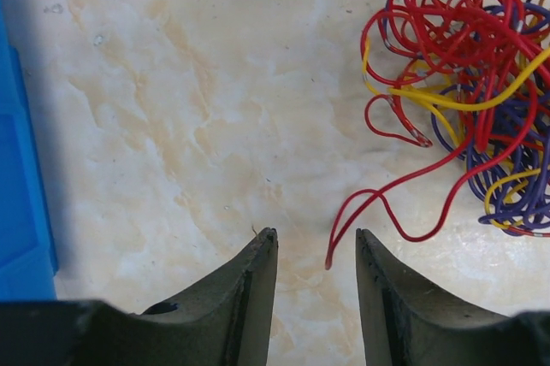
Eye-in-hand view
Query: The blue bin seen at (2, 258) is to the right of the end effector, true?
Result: No.
